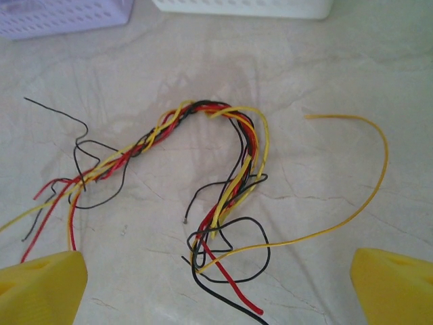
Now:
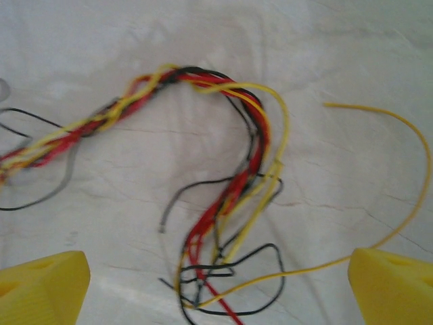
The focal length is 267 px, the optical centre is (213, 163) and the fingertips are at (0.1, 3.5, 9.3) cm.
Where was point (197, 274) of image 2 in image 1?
[204, 247]
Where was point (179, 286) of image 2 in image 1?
[192, 258]
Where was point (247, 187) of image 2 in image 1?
[243, 184]
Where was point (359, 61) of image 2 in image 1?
[333, 81]
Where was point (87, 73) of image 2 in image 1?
[136, 113]
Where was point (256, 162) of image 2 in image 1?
[248, 163]
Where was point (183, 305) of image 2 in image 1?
[194, 271]
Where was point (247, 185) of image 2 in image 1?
[243, 183]
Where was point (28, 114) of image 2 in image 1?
[99, 144]
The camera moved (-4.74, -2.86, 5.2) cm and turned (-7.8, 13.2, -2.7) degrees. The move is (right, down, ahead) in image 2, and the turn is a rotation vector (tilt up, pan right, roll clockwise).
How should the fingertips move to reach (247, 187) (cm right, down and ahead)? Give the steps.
Same point in image 1: (243, 184)
Lens distortion: small
Without the rotation = (243, 184) rotated by (7.8, -13.2, 2.7) degrees = (181, 147)
Shift in x = 181 - 247 = -66 px
Pixels from centre = 181 - 213 = -32 px
Depth = (focal length × move right - pixels from centre × move ahead) / shift = (267 × (-4.74) - (-32) × 5.2) / (-66) = (-1265.58 - (-166.4)) / (-66) = -1099.18 / (-66) = 16.7 cm
Right of the camera = (x - centre x) × depth / focal length = (247 - 213) × 16.7 / 267 = 2.1 cm
Down from the camera = (y - centre y) × depth / focal length = (187 - 163) × 16.7 / 267 = 1.5 cm
From the fingertips = (right, down, depth) - fingertips = (2.1, 1.5, 16.7) - (0.1, 3.5, 9.3) = (2.0, -2.0, 7.4) cm
Would the fingertips close on that exact spot? no
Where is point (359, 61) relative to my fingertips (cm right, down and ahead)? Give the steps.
Same point in image 1: (333, 81)
Lens distortion: small
Without the rotation = (333, 81) rotated by (7.8, -13.2, 2.7) degrees = (273, 51)
Shift in x = 273 - 359 = -86 px
Pixels from centre = 273 - 213 = 60 px
Depth = (focal length × move right - pixels from centre × move ahead) / shift = (267 × (-4.74) - 60 × 5.2) / (-86) = (-1265.58 - 312) / (-86) = -1577.58 / (-86) = 18.3 cm
Right of the camera ≈ 10.1 cm
Down from the camera ≈ -7.1 cm
From the fingertips = (right, down, depth) - fingertips = (10.1, -7.1, 18.3) - (0.1, 3.5, 9.3) = (10.0, -10.6, 9.0) cm
Would the fingertips close on that exact spot? no
